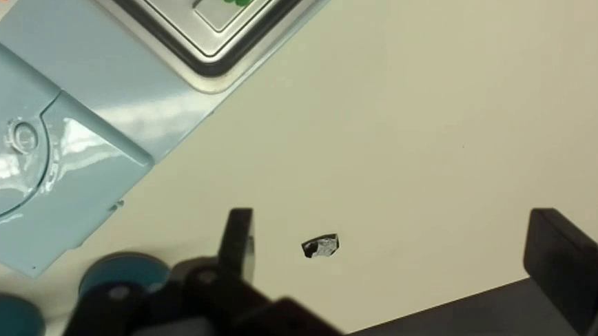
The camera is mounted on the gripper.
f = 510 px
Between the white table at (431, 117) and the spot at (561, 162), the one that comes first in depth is the white table at (431, 117).
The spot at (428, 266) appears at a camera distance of 808 mm.
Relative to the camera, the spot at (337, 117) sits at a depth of 614 mm.
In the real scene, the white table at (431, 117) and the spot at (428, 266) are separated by 275 mm, point to point.
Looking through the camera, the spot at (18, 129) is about 316 mm away.
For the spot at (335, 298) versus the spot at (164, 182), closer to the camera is the spot at (164, 182).
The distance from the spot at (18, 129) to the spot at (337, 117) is 375 mm.
